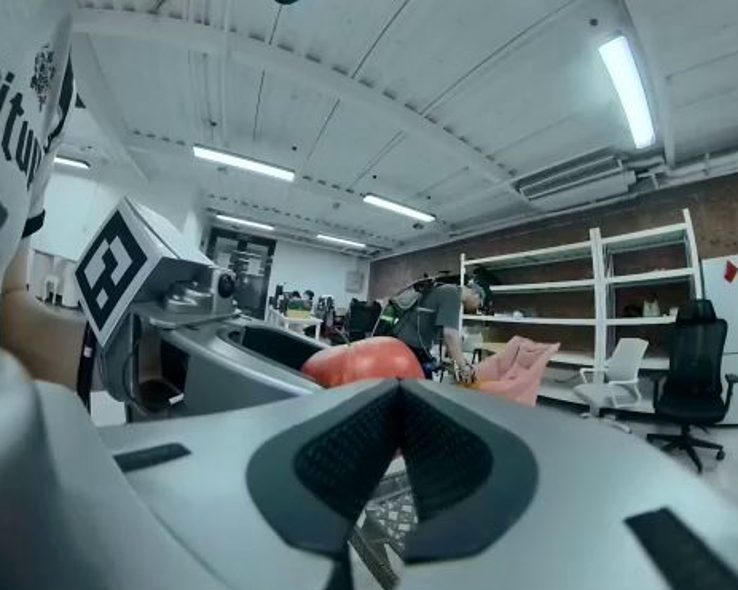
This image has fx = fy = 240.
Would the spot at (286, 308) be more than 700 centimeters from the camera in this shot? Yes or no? no
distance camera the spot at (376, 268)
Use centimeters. Roughly 497.2 centimeters from the viewpoint.
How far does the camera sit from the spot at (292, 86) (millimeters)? I'd say 1490 millimeters.
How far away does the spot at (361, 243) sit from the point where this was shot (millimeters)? The spot at (361, 243) sits about 4665 millimeters away.
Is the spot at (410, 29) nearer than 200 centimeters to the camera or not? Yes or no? yes
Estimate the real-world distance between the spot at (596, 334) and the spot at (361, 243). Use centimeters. Best guess: 402.6 centimeters.
